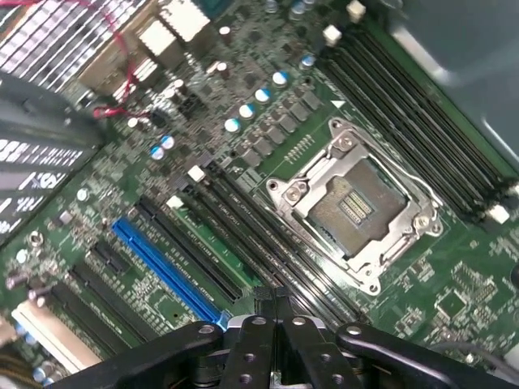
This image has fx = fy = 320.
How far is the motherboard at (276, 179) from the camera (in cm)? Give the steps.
True size ≈ 29.6 cm
Edges: (57, 191), (511, 168)
Size in the image = √((511 − 57)² + (191 − 168)²) = 455 px
Distance from the camera = focal length × true size ÷ size in the image = 320 × 29.6 ÷ 455 = 20.8 cm
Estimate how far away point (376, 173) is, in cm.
20.4
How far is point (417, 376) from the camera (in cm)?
8.2
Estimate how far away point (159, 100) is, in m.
0.20
